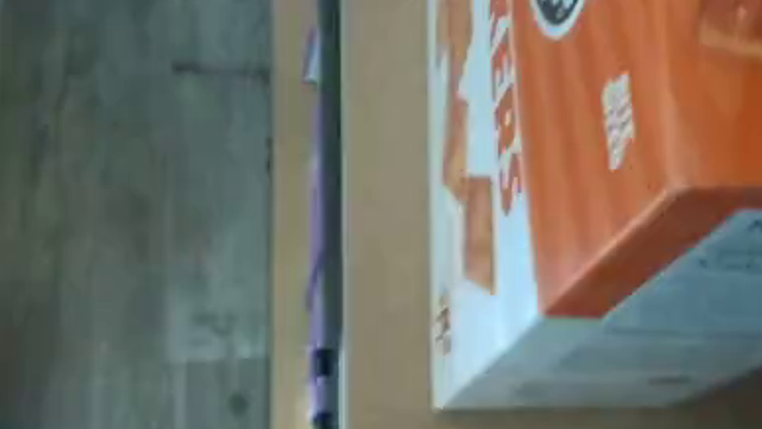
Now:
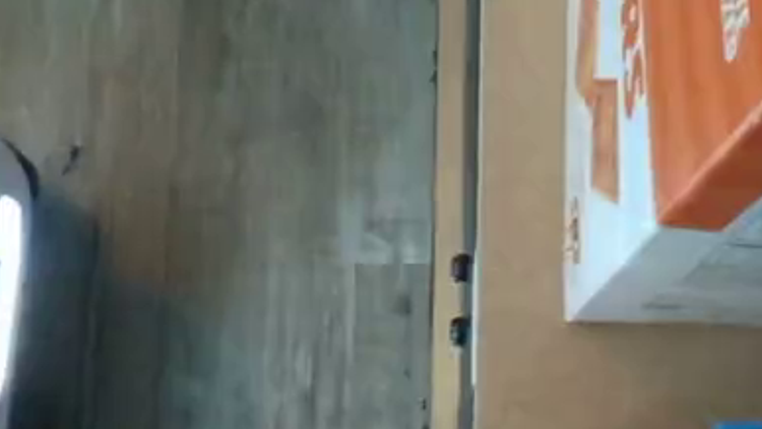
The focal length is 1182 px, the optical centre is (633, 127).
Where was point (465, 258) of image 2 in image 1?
[327, 353]
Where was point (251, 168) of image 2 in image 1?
[70, 266]
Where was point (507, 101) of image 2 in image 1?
[372, 197]
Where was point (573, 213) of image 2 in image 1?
[443, 304]
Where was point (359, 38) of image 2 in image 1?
[187, 128]
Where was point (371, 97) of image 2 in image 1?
[200, 188]
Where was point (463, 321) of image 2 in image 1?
[328, 416]
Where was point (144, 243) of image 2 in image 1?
out of view
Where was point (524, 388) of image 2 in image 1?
out of view
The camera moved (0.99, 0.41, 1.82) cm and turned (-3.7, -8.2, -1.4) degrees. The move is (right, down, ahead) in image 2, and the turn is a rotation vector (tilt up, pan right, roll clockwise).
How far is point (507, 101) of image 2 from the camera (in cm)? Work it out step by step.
Match in image 1: (372, 197)
Lens distortion: small
With the camera's turn undone = (372, 197) rotated by (3.7, 8.2, 1.4) degrees = (545, 116)
Parallax in x = 545 − 507 = 38 px
Pixels from centre = 545 − 633 = -88 px
Depth = (focal length × move right − pixels from centre × move ahead) ÷ parallax = (1182 × 0.99 − (-88) × 1.82) ÷ 38 = (1170.18 − (-160.16)) ÷ 38 = 1330.34 ÷ 38 = 35.0 cm
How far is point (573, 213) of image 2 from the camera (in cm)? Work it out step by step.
Match in image 1: (443, 304)
Lens distortion: small
With the camera's turn undone = (443, 304) rotated by (3.7, 8.2, 1.4) degrees = (611, 222)
Parallax in x = 611 − 573 = 38 px
Pixels from centre = 611 − 633 = -22 px
Depth = (focal length × move right − pixels from centre × move ahead) ÷ parallax = (1182 × 0.99 − (-22) × 1.82) ÷ 38 = (1170.18 − (-40.04)) ÷ 38 = 1210.22 ÷ 38 = 31.8 cm
